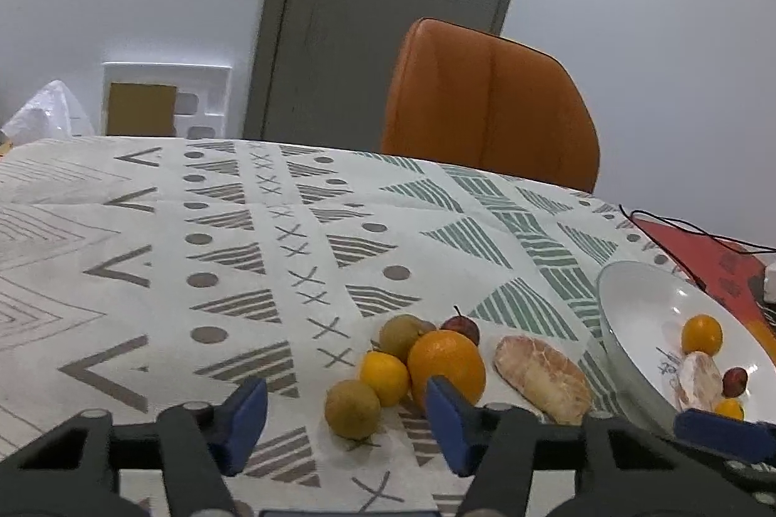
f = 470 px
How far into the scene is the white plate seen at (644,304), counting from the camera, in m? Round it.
approximately 0.33 metres

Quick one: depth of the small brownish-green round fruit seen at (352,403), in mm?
approximately 198 millimetres

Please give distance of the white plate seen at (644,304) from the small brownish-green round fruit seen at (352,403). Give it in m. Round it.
approximately 0.28 metres

